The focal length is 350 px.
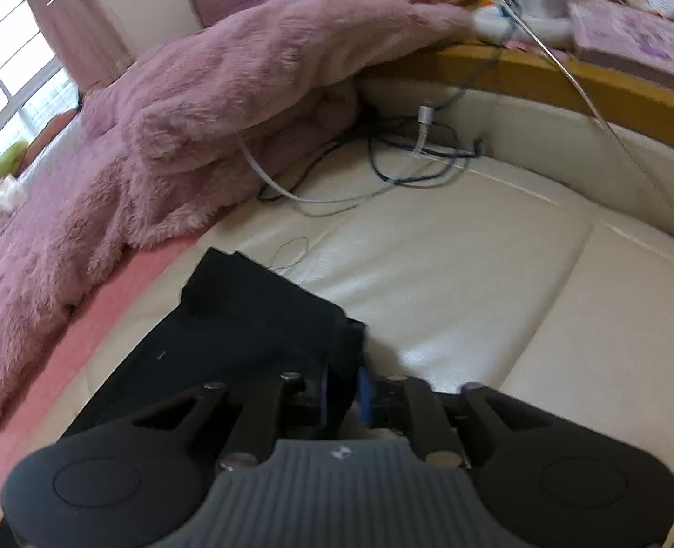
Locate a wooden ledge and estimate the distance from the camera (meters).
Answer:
(556, 77), 0.204 meters

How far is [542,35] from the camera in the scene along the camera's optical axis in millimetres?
225

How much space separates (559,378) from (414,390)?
4.58 inches

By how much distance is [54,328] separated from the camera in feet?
1.154

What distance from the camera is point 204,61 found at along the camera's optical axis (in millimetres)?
258

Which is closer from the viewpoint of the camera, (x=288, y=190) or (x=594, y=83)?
(x=594, y=83)

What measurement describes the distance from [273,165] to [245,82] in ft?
0.361

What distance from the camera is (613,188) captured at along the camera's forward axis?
0.684 ft

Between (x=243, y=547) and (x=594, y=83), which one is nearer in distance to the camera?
(x=243, y=547)

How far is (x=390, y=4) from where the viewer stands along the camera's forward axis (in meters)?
0.238

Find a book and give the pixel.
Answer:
(636,44)

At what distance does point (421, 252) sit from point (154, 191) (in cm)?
28.6

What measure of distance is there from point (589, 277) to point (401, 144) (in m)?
0.222

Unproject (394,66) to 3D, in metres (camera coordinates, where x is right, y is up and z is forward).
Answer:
(0.058, 0.215, 0.311)

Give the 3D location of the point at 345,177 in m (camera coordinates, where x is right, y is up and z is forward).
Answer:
(0.008, 0.092, 0.323)

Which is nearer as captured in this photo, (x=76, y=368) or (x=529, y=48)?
(x=529, y=48)

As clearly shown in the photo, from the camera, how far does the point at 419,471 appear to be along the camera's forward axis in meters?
0.052

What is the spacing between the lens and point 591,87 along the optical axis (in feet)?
0.612

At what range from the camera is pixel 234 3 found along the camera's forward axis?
1.321 meters
